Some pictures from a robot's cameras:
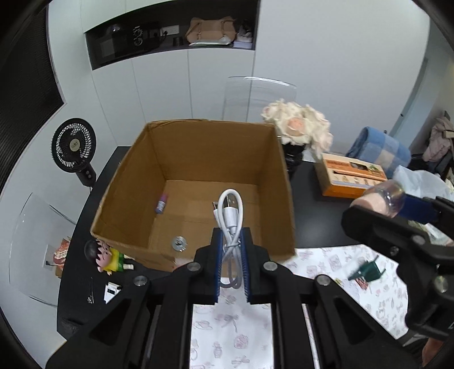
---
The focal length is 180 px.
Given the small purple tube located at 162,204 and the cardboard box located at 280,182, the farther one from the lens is the small purple tube.
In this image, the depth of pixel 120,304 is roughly 1.9 in.
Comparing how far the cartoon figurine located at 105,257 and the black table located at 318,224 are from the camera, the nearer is the cartoon figurine.
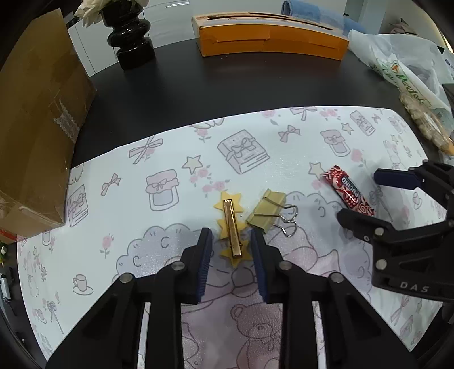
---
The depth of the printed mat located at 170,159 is 6.1 in.
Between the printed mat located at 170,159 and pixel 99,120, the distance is 6.1 in.
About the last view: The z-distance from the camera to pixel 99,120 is 7.4 in.
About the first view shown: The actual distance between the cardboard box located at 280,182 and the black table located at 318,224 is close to 10.3 in.
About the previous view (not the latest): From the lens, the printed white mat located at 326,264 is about 15.2 in away.
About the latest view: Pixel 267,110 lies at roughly 7.1 in from the camera.
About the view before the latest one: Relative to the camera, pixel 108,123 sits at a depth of 48.7 in.
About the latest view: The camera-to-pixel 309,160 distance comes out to 6.1 in.
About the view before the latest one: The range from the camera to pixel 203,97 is 44.0 in.
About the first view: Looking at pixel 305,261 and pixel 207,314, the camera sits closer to pixel 207,314.
